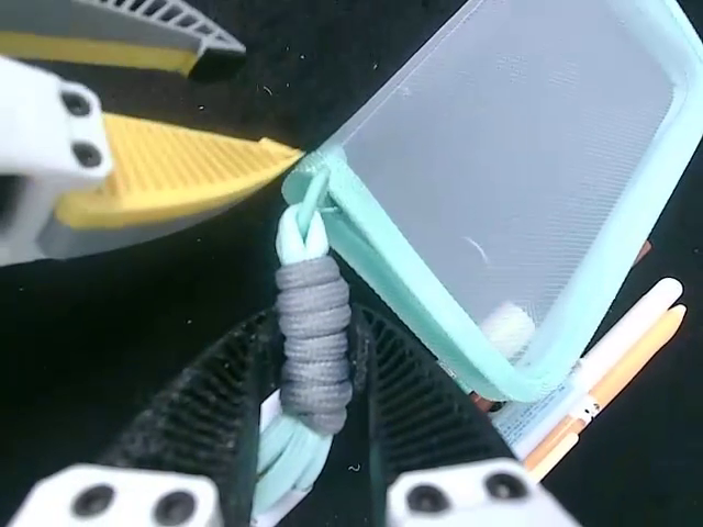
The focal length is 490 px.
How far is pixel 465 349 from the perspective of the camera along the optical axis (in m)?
0.18

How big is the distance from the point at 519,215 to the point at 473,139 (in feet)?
0.13

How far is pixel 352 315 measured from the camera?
0.429 ft

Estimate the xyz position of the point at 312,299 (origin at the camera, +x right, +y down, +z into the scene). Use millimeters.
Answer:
(-12, 9, 127)

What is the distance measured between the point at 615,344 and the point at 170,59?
8.81 inches

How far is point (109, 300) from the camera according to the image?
0.20 metres

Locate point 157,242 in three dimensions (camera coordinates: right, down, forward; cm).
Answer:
(-8.3, -0.9, 20.5)

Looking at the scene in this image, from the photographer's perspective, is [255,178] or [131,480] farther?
[255,178]

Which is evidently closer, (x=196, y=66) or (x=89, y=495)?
(x=89, y=495)

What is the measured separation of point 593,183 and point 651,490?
15.0cm

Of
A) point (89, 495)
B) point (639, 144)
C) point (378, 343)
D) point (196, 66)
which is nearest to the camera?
point (89, 495)

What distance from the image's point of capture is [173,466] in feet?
0.27

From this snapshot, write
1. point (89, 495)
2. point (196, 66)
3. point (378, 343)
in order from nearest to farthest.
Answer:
point (89, 495)
point (378, 343)
point (196, 66)

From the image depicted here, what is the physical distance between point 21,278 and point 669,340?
0.954ft

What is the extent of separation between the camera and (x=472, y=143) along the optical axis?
0.734ft

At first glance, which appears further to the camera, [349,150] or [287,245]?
[349,150]

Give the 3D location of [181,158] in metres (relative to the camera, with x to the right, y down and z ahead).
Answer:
(-0.041, -0.025, 0.116)

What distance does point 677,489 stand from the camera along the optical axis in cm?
24.0

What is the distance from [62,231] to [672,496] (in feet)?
0.92

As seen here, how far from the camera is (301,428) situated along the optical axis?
0.12m

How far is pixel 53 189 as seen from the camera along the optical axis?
0.10 m

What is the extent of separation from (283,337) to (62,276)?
12.3cm

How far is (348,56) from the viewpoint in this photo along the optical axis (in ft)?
0.73
